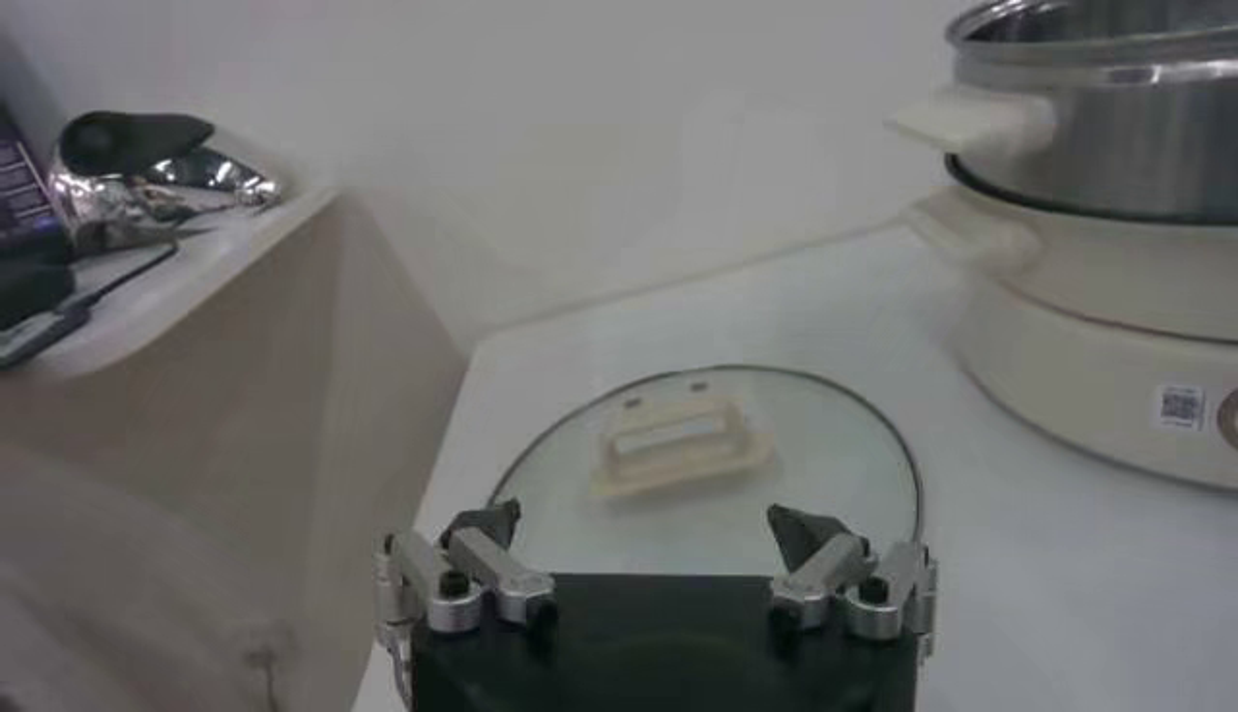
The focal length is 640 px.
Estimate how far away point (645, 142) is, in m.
0.618
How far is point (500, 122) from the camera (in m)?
0.606
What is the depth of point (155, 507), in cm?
82.6
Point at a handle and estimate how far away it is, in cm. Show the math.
Position in the image: (970, 118)
Endpoints: (895, 115), (1055, 125)
Size in pixels = √((1055 - 895)² + (125 - 115)²) = 160 px
Real size ≈ 7.6 cm
Depth = focal length × real size / size in pixels = 640 × 7.6 / 160 = 30.4 cm
